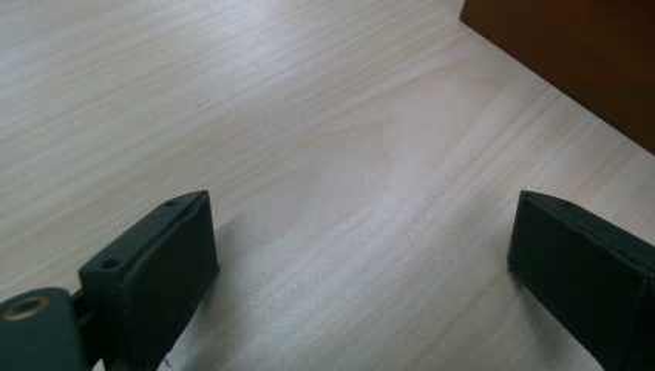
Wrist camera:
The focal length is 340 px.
1. is pixel (325,84) further away than 30 cm from cam
no
2. Which is nearest the camera out of pixel (614,139) and pixel (439,296)? Reply in plain English.
Of pixel (614,139) and pixel (439,296), the camera is closer to pixel (439,296).
3. Would you say pixel (305,175) sits under 20 cm away from the camera?
yes
4. Checking: how far is pixel (614,139) from pixel (305,175)? Reply in plain English.
A string stretched from pixel (614,139) to pixel (305,175) would measure 12.7 cm.
5. Report the point-to-point distance between pixel (95,57) and pixel (325,84). Reply in plain English.
The Euclidean distance from pixel (95,57) to pixel (325,84) measures 10.2 cm.
6. Guess how far pixel (311,93) is from the lens. Reply in plain English.
Measured from the camera, pixel (311,93) is 14.3 cm away.
7. Distance of pixel (95,57) from the lens? Reply in plain English.
Relative to the camera, pixel (95,57) sits at a depth of 14.6 cm.
